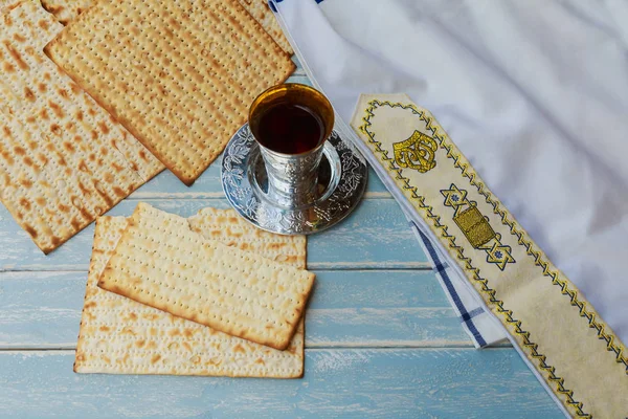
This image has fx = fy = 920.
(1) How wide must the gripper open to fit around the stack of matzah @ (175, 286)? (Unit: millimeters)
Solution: About 166 millimeters across.
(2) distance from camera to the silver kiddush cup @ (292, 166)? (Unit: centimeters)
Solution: Estimated at 68.3 centimeters.
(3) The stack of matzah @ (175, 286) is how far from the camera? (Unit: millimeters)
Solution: Maybe 696 millimeters.
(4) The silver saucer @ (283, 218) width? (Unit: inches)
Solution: 4.5 inches
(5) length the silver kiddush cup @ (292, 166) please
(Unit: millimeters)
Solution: About 94 millimeters.
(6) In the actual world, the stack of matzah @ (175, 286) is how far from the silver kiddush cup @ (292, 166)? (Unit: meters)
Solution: The distance is about 0.127 meters.
